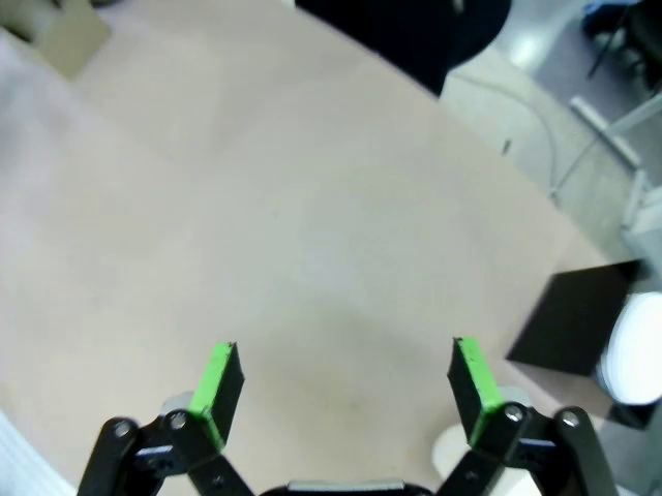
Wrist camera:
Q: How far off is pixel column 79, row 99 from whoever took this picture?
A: 13.7in
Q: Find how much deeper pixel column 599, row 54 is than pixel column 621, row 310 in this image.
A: 53.4in
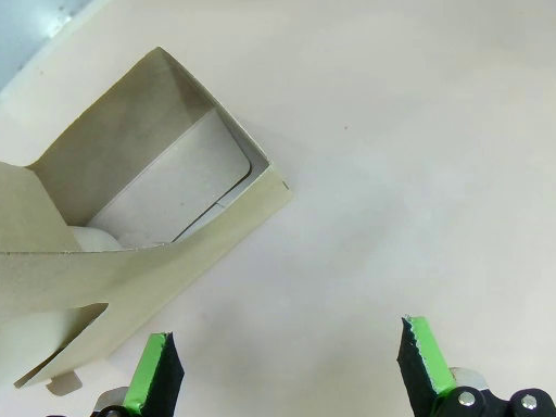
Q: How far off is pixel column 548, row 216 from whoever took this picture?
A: 8.7in
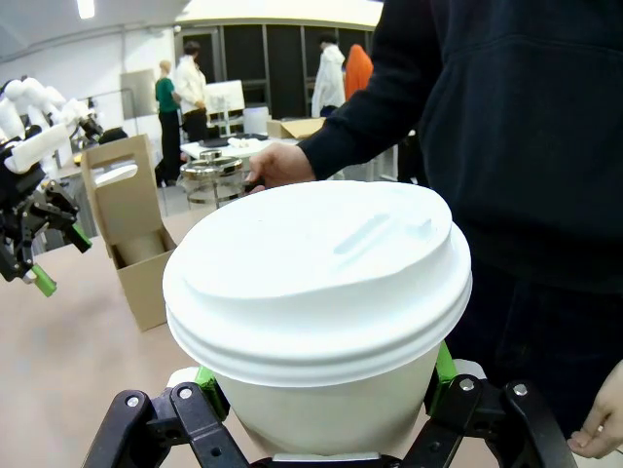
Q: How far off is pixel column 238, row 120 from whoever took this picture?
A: 201.4in
